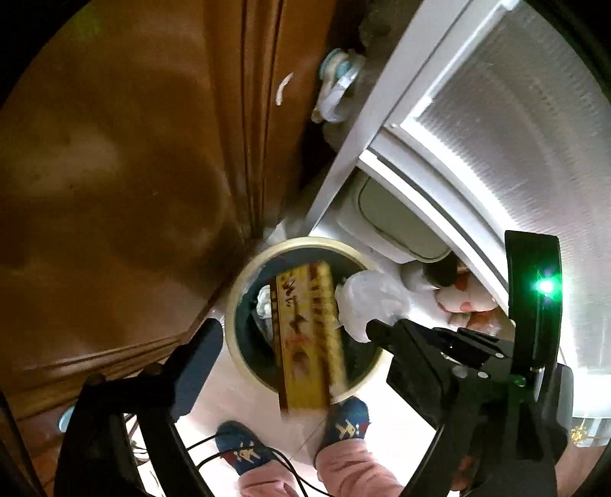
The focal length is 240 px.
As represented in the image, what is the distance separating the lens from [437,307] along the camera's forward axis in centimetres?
44.8

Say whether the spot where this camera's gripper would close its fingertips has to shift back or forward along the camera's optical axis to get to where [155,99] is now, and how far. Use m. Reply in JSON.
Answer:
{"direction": "back", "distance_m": 0.067}

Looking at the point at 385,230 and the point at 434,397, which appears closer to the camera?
the point at 434,397

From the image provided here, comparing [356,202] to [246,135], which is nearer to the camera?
[246,135]

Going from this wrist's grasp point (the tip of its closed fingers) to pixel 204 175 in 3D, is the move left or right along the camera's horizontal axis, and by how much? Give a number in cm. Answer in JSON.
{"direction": "left", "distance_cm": 6.5}

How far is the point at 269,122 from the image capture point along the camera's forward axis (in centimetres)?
15.0

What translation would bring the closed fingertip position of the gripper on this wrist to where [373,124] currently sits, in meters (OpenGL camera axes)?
(0.050, 0.131, -0.015)

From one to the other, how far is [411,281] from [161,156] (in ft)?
1.485

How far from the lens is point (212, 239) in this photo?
8.91 inches

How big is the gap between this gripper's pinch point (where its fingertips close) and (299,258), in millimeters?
216

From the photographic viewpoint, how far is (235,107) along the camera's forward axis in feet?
0.358

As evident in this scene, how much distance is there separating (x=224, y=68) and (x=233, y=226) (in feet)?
0.623

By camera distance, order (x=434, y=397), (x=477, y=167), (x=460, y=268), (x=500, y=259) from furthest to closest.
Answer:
1. (x=460, y=268)
2. (x=500, y=259)
3. (x=477, y=167)
4. (x=434, y=397)

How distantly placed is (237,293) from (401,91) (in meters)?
0.258

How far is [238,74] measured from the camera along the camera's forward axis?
8.8 cm

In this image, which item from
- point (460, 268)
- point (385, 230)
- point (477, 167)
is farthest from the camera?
point (460, 268)

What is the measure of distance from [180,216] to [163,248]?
0.029 m

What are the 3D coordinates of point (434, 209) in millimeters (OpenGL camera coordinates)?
(105, 39, -166)

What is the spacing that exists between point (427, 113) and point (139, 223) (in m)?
0.191

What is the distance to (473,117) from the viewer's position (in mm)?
98

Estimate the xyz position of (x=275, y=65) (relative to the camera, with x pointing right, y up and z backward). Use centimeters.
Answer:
(-1.6, 11.0, -10.1)

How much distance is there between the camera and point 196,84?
75 millimetres

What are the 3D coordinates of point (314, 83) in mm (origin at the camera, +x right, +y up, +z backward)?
(8, 139, -151)

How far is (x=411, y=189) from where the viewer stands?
0.548 feet

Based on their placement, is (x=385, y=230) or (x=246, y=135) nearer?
(x=246, y=135)

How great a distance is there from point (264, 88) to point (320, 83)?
0.072 meters

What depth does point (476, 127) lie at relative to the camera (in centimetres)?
10.2
